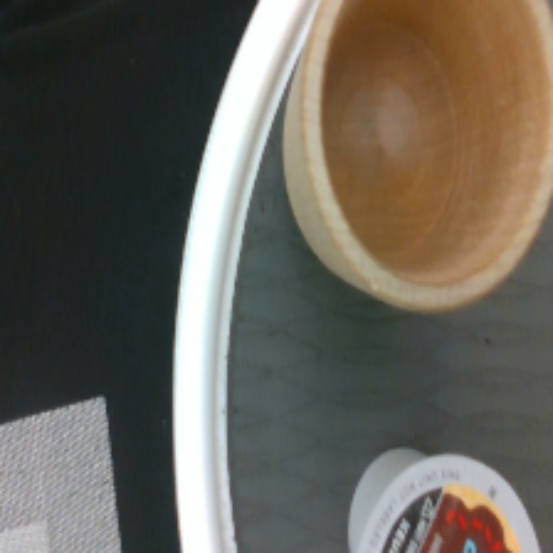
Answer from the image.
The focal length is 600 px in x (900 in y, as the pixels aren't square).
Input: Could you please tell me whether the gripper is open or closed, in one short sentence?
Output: It can't be determined from this photo, as no gripper jaws are clearly visible.
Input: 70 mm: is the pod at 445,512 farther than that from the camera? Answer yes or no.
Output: yes
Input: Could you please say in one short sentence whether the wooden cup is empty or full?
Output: The wooden cup appears to be empty.
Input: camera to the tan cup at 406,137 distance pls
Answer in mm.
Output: 185
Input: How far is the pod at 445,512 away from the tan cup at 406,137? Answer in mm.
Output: 74
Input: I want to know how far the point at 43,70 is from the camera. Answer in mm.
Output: 378
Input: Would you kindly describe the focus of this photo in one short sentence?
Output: The photo is slightly soft and blurry.
